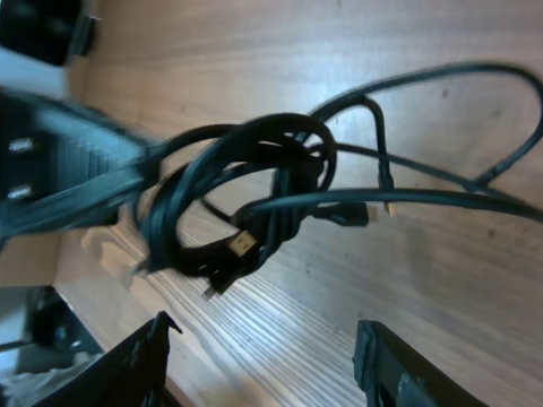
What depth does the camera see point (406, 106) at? Roughly 0.321 metres from the viewpoint.
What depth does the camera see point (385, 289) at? Roughly 0.326 metres from the viewpoint.
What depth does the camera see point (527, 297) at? Roughly 0.258 metres from the viewpoint.
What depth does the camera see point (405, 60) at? Roughly 0.324 metres from the viewpoint.
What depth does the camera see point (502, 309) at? Roughly 0.268 metres from the viewpoint.
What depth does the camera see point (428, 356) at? Roughly 0.300 metres from the viewpoint.
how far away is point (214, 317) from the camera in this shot I'd say 0.473 metres.
